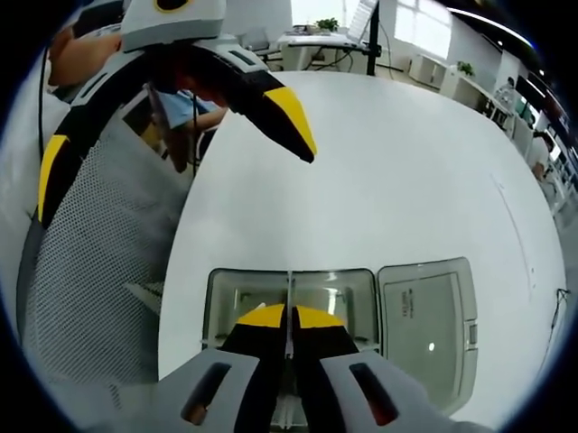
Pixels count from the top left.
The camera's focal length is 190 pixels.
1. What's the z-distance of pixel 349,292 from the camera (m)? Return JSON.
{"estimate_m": 0.150}
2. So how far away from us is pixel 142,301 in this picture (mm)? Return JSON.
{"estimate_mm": 153}
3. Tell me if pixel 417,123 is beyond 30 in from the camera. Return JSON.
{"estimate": false}
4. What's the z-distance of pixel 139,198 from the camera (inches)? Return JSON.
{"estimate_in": 6.7}
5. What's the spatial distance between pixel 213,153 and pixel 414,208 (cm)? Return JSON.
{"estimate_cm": 28.9}
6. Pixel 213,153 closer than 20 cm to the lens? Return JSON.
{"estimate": false}
